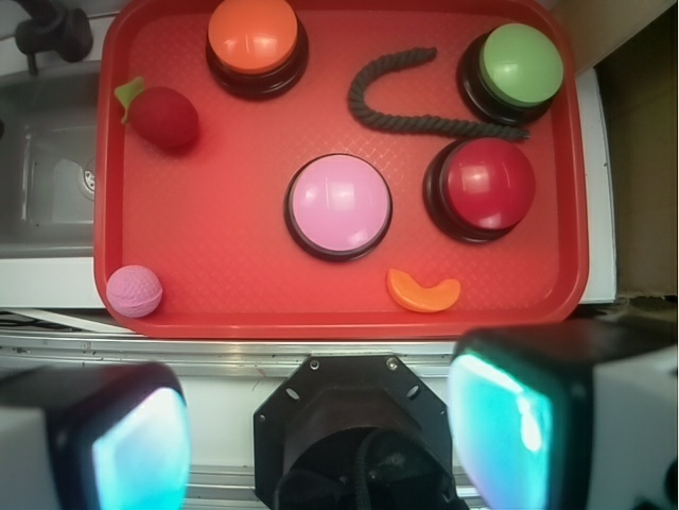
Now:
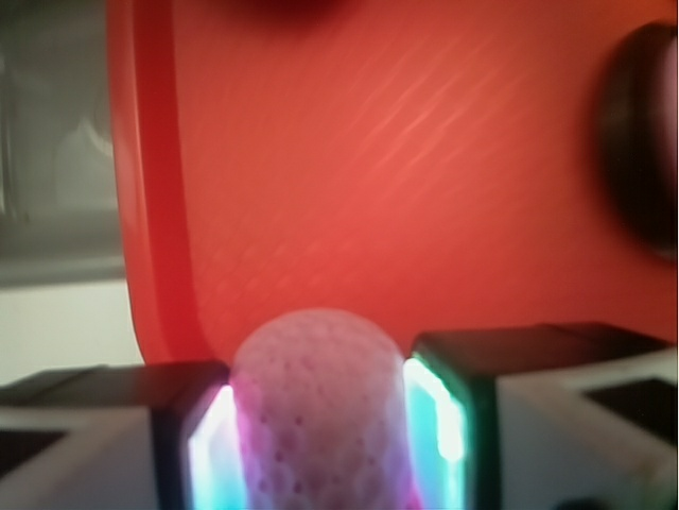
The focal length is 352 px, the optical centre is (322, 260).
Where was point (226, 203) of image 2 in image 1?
[138, 225]
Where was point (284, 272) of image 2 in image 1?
[160, 256]
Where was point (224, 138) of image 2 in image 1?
[139, 198]
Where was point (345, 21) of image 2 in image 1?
[193, 156]
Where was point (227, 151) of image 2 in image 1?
[140, 203]
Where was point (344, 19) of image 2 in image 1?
[193, 155]
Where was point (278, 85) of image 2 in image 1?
[164, 178]
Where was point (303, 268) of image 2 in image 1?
[168, 254]
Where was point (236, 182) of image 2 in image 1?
[143, 216]
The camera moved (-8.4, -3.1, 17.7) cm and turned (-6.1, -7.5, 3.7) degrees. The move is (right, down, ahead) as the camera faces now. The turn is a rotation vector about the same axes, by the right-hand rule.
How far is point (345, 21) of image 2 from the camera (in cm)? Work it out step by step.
Same point in image 1: (193, 156)
Lens distortion: too large to triangulate
Depth by eye ≈ 11.4 cm
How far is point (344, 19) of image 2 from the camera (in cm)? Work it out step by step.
Same point in image 1: (193, 155)
Lens distortion: too large to triangulate
Depth by eye ≈ 11.4 cm
